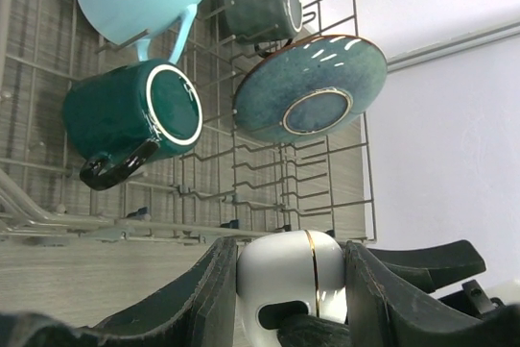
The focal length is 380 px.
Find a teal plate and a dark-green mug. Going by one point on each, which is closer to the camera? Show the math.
Teal plate: at (317, 84), depth ≈ 44.3 cm
Dark-green mug: at (131, 115), depth ≈ 29.4 cm
Comparison: 29.4 < 44.3
Closer to the camera: dark-green mug
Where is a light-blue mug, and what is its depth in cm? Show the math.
Position in the image: (128, 2)
Edge pixels: (84, 14), (196, 14)
Size in pixels = 196 - 84 = 112 px
Actual size ≈ 10.4 cm
Depth = focal length · actual size / size in pixels = 380 · 10.4 / 112 = 35.3 cm
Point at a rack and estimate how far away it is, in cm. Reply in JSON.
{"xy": [243, 187], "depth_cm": 56.0}
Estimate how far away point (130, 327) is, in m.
0.061
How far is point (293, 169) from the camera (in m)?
0.675
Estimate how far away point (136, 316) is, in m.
0.071
